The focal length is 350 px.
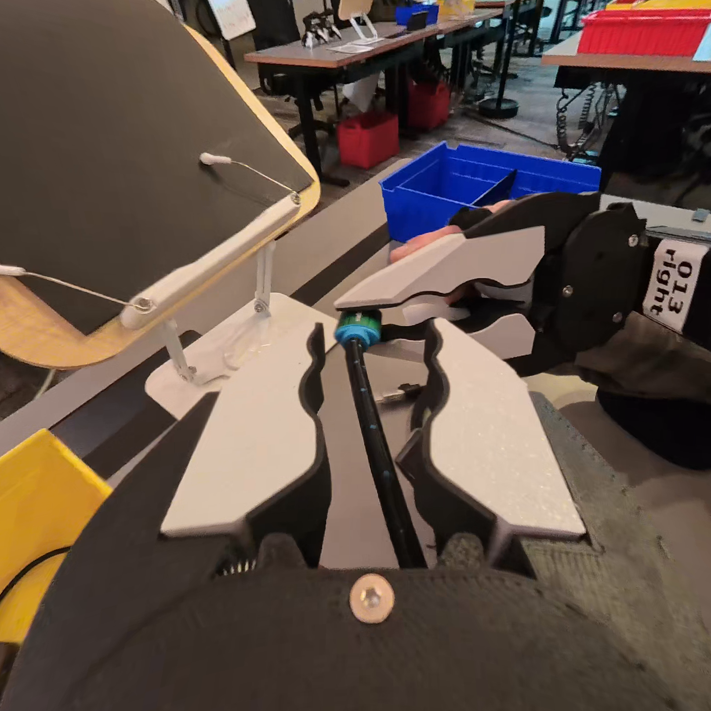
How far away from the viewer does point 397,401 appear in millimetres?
403

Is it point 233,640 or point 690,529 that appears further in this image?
point 690,529

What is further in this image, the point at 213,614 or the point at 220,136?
the point at 220,136

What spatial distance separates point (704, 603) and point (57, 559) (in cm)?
53.5

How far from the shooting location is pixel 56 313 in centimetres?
26.3

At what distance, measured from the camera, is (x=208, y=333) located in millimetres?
509

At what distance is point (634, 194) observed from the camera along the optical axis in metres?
2.096

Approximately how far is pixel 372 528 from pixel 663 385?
0.922 feet

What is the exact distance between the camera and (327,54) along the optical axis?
6.748ft

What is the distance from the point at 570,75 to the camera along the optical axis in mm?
1475

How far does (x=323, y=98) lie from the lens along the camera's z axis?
4186 mm

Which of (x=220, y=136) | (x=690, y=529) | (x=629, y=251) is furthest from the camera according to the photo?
(x=220, y=136)

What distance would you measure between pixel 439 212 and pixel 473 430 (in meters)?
0.517

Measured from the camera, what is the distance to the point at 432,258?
6.01 inches

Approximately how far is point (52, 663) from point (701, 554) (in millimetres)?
415

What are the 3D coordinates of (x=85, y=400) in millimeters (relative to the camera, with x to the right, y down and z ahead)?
(-332, 55, 457)

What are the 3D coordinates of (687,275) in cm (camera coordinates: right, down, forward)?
(14.8, -3.6, 14.9)

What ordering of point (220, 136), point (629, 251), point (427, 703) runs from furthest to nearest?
point (220, 136)
point (629, 251)
point (427, 703)

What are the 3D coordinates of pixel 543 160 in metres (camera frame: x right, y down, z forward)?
(0.317, -0.327, 0.573)

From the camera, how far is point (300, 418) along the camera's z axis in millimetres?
84

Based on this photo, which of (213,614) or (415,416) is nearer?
(213,614)

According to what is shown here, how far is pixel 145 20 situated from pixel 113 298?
0.298 m

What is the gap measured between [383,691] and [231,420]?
0.194ft
